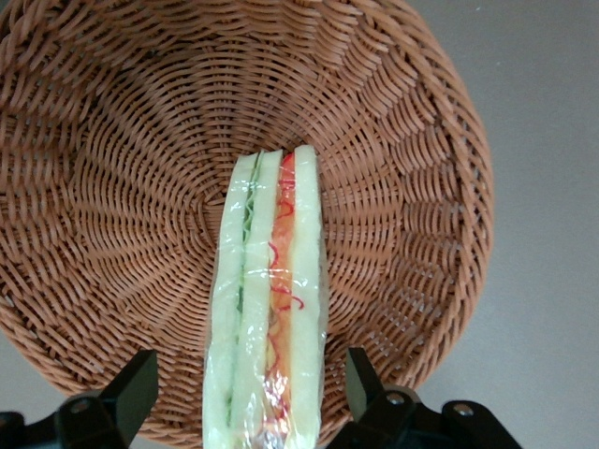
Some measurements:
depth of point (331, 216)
227 mm

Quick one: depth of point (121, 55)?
204 mm

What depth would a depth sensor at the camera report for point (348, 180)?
222 mm

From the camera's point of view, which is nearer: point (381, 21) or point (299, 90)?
Point (381, 21)

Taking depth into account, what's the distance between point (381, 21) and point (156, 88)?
135 mm

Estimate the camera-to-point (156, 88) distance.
217 mm

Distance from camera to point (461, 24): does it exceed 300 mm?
Nope

